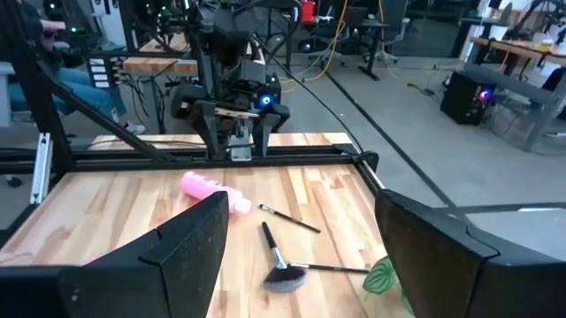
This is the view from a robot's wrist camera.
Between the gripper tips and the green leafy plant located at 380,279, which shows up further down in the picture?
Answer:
the green leafy plant located at 380,279
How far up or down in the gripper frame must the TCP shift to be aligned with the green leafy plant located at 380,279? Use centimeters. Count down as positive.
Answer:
24.9
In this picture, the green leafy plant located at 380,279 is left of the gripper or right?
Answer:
right
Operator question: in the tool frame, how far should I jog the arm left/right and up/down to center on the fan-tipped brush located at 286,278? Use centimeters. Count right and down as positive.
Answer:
[-0.4, 29.1]
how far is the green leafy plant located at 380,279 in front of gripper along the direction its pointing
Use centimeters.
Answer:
22.4
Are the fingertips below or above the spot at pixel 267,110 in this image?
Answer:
below
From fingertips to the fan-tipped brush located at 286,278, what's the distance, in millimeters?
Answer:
396
